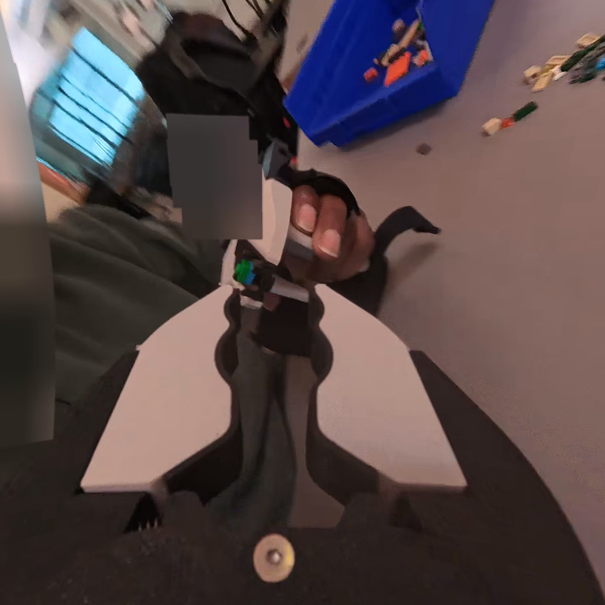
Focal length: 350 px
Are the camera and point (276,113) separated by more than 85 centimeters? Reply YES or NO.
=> YES.
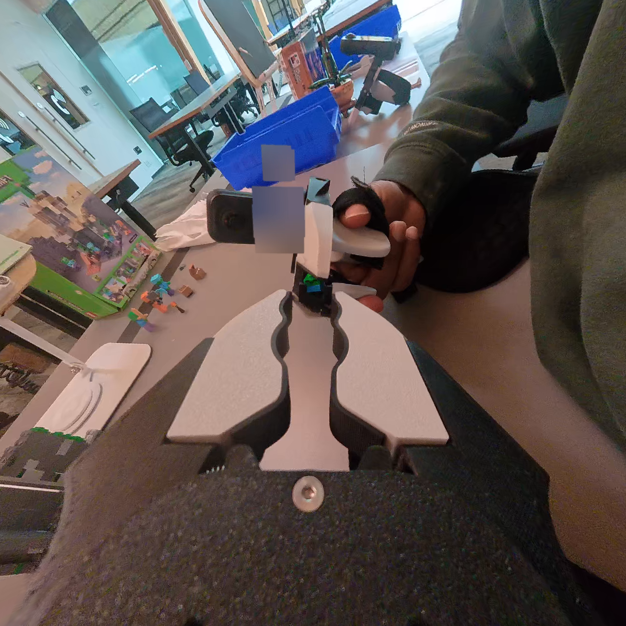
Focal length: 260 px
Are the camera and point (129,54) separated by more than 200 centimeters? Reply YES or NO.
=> YES.
